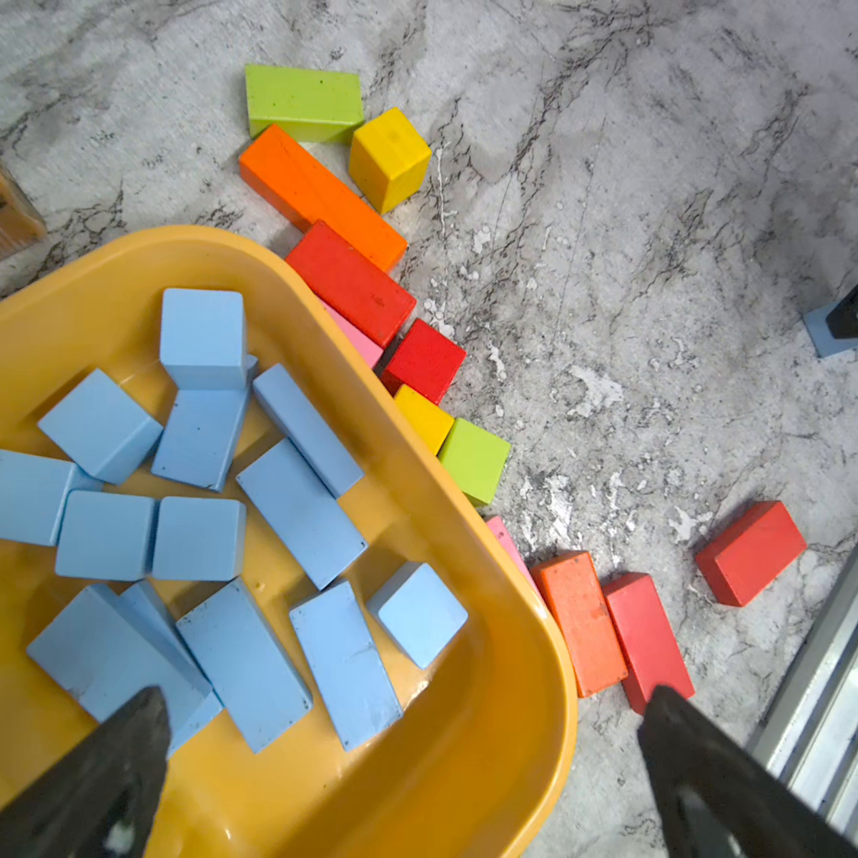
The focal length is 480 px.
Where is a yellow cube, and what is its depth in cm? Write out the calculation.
Position in the image: (389, 156)
Edge pixels: (355, 183), (420, 136)
Size in the image = √((420 − 355)² + (183 − 136)²) = 80 px
Physical size ≈ 3.8 cm
Depth = focal length × physical size / size in the image = 480 × 3.8 / 80 = 22.8 cm
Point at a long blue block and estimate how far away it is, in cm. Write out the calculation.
Position in the image: (307, 520)
Edge pixels: (260, 457), (344, 568)
Size in the image = √((344 − 260)² + (568 − 457)²) = 139 px
Physical size ≈ 5.8 cm
Depth = focal length × physical size / size in the image = 480 × 5.8 / 139 = 20.0 cm
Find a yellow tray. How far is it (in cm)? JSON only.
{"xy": [455, 781], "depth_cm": 19.7}
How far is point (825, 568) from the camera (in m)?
0.29
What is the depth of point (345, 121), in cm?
24.7
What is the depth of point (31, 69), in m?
0.23
